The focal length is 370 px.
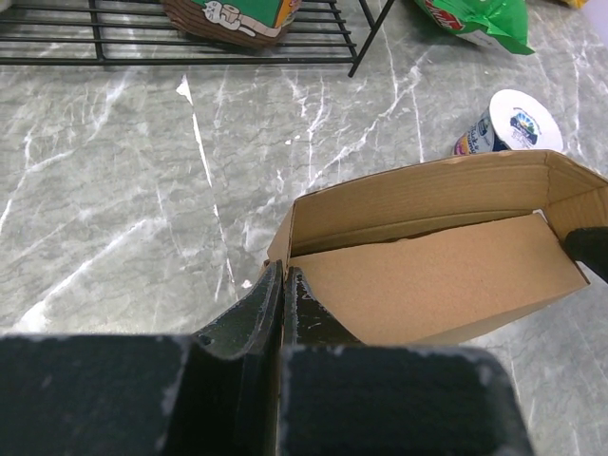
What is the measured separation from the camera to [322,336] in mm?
80

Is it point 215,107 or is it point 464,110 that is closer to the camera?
point 215,107

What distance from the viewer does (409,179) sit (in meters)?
0.17

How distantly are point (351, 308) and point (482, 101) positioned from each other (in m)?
0.34

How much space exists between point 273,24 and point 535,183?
21.6cm

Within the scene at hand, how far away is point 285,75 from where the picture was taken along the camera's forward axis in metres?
0.33

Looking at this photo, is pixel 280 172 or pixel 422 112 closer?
pixel 280 172

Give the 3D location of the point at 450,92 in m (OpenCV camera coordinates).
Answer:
(0.155, -0.144, 0.387)

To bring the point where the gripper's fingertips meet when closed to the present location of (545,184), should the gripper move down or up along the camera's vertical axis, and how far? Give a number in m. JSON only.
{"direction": "up", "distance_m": 0.042}

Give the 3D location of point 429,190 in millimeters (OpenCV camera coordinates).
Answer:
(60, -19, 175)

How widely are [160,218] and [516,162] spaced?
0.21 meters

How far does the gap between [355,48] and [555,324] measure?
0.31 metres

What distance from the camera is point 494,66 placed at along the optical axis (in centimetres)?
42.9

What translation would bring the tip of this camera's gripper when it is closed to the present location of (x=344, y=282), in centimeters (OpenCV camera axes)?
(2.4, 0.5, 1.4)

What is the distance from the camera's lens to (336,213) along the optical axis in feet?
0.54

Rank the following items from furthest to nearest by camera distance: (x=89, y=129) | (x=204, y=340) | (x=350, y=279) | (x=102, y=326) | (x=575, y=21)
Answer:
(x=575, y=21), (x=89, y=129), (x=102, y=326), (x=350, y=279), (x=204, y=340)

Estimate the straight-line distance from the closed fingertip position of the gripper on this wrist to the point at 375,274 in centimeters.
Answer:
4.4

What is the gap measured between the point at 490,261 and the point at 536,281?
2.9cm

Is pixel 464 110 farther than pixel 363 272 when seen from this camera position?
Yes

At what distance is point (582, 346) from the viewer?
0.32 m

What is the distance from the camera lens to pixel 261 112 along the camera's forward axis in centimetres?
30.4

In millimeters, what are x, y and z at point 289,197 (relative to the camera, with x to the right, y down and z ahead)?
(-10, -25, 283)

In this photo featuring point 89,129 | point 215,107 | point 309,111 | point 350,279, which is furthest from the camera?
point 309,111

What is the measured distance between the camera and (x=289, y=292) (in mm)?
113

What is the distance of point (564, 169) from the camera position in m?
0.19

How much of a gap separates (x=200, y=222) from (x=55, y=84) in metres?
0.14

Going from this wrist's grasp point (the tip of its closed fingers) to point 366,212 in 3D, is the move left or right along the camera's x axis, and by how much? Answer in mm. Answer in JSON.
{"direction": "right", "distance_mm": 35}
